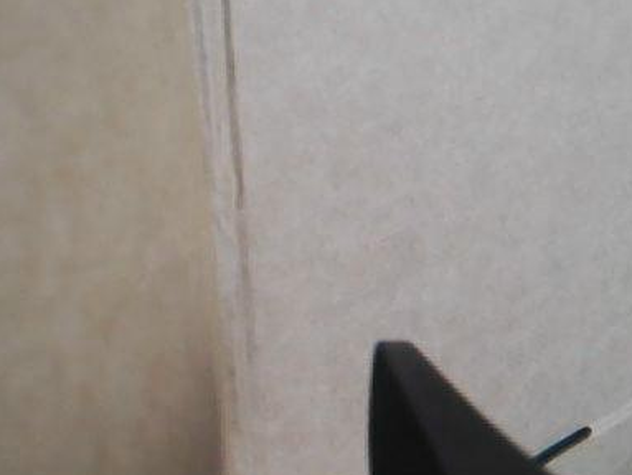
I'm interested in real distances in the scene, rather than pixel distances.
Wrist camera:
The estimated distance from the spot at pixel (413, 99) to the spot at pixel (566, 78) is 5.4cm.
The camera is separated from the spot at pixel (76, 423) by 9.4cm.
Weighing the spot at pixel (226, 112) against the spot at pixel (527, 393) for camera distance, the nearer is the spot at pixel (226, 112).
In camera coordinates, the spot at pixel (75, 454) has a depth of 8.8cm.
